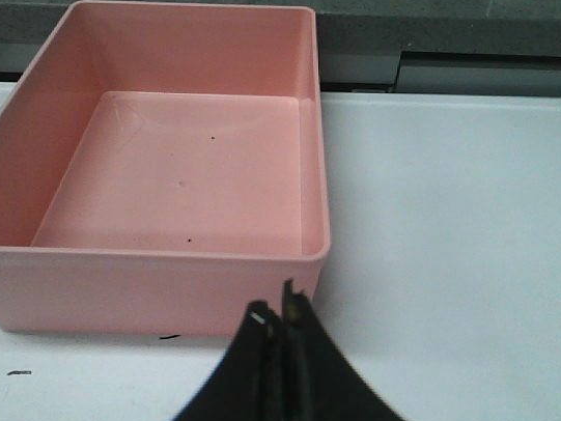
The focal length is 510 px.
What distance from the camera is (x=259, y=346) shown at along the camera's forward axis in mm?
91

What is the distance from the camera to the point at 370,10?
1.717ft

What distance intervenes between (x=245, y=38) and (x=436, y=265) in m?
0.293

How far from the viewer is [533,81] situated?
0.584 meters

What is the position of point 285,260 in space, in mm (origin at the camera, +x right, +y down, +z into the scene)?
(3, 28, 288)

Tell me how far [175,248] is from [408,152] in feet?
0.824

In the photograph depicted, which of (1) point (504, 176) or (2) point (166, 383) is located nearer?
(2) point (166, 383)

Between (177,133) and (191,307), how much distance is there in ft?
0.795

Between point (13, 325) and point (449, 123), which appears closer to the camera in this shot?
point (13, 325)

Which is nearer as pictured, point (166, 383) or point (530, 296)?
point (166, 383)

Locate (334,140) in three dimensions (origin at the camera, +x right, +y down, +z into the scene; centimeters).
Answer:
(5.5, -7.2, 52.5)

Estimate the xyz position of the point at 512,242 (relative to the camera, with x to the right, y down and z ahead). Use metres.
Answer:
(0.196, 0.027, 0.440)

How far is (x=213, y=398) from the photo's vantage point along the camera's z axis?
0.076 metres

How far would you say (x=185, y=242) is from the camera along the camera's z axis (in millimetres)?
424

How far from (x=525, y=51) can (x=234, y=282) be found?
42.6cm

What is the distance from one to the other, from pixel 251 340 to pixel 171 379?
27.7 cm

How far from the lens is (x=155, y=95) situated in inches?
22.20

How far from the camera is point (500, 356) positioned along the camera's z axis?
367 mm

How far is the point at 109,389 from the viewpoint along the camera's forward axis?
0.340m

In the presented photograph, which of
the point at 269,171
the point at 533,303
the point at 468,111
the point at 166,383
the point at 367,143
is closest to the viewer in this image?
the point at 166,383

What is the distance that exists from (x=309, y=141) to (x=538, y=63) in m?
0.321

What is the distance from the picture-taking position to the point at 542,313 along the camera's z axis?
392 millimetres

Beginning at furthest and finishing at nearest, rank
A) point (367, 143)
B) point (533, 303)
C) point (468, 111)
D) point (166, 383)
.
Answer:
1. point (468, 111)
2. point (367, 143)
3. point (533, 303)
4. point (166, 383)
